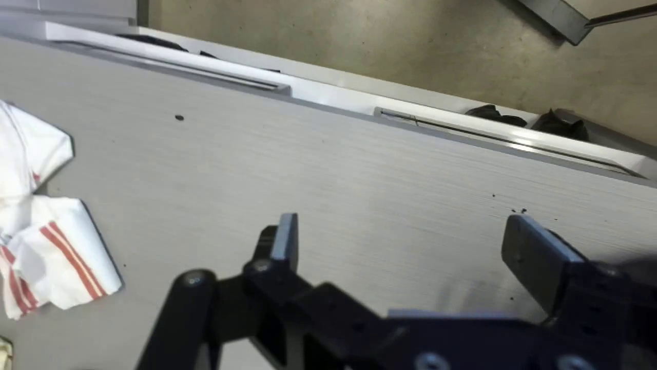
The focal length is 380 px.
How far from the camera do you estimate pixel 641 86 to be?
1222 mm

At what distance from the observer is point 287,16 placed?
1.374m

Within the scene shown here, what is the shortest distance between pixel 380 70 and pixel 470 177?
3.286 ft

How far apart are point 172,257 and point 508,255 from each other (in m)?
0.542

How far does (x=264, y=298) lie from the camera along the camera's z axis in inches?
4.10

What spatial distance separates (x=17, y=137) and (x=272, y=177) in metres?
0.368

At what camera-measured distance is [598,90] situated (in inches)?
49.21

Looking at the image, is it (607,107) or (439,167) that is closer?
(439,167)

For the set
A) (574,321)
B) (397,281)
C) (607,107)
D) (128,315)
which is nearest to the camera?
(574,321)

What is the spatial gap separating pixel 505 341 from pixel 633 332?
0.191 ft

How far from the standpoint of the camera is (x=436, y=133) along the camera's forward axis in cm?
46.0

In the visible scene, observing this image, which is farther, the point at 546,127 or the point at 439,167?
the point at 546,127

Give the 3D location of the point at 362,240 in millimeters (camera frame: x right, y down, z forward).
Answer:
(44, 73, 512)

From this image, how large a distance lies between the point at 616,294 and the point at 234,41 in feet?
5.027

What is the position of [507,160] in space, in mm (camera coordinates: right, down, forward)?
(209, -31, 445)

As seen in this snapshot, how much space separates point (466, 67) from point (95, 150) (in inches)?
46.14

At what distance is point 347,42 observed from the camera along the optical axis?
136.3 centimetres

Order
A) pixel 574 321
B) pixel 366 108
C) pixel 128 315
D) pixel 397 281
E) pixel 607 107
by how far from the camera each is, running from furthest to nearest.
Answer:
1. pixel 607 107
2. pixel 366 108
3. pixel 128 315
4. pixel 397 281
5. pixel 574 321

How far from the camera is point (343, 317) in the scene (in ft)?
0.285

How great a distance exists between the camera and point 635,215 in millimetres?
445

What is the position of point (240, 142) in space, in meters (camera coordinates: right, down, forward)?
(-0.119, -0.059, 0.499)

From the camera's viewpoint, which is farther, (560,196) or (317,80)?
(317,80)

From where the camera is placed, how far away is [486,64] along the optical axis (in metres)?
1.291
